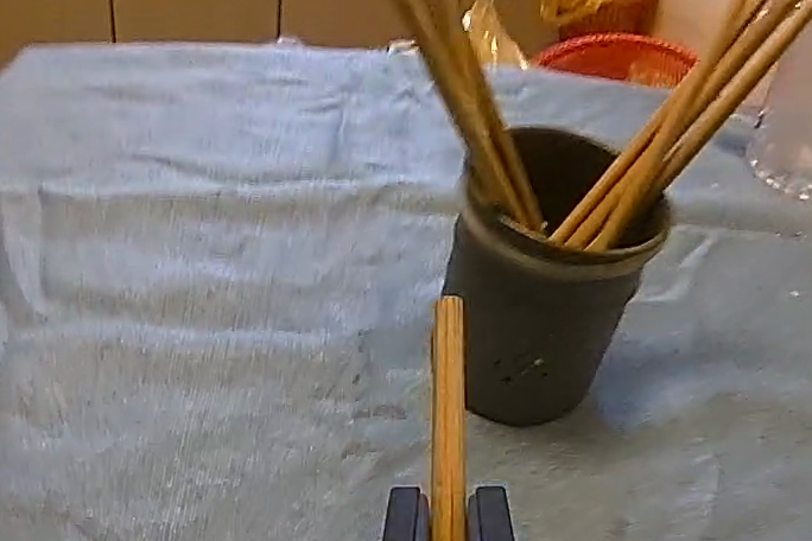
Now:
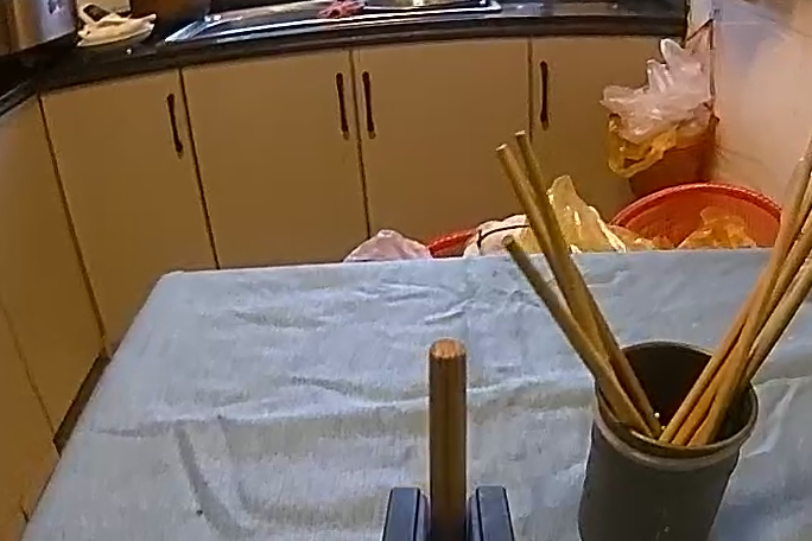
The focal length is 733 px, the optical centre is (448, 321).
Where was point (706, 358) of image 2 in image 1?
[612, 158]
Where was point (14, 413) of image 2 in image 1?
out of view
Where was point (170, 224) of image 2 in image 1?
[73, 24]
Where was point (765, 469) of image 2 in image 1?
[667, 321]
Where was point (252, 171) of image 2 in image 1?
out of view
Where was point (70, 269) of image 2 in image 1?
out of view
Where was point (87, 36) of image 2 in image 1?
out of view
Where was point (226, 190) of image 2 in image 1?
out of view
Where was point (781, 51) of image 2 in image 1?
out of view
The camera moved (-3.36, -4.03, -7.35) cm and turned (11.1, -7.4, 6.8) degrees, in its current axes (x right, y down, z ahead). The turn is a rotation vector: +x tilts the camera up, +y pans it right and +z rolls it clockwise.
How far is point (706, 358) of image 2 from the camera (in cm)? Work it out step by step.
Same point in image 1: (612, 158)
Lens distortion: too large to triangulate
Depth ~ 36.7 cm
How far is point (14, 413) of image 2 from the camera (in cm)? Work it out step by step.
Same point in image 1: out of view, so can't triangulate
Depth ~ 129.2 cm
